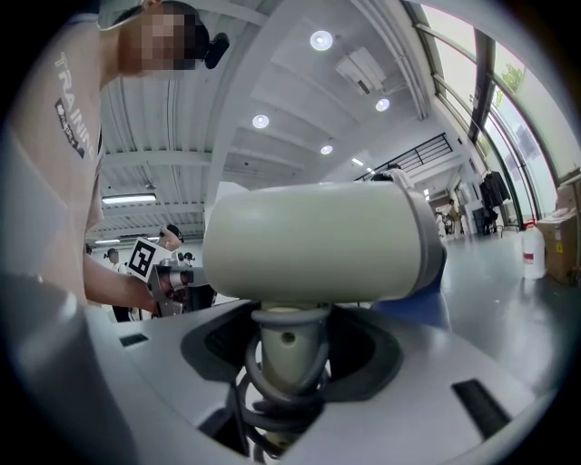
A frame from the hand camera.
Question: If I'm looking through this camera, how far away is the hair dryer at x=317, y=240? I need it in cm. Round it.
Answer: Approximately 6 centimeters.

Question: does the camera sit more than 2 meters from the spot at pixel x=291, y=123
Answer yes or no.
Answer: Yes.

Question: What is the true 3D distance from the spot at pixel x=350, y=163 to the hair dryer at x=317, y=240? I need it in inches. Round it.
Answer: Approximately 302 inches.

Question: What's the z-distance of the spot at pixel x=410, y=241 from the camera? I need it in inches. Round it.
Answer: Approximately 2 inches.

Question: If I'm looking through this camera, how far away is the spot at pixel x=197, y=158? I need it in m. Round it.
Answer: Approximately 1.71 meters.

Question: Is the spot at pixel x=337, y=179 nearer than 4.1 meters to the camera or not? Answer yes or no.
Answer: No.

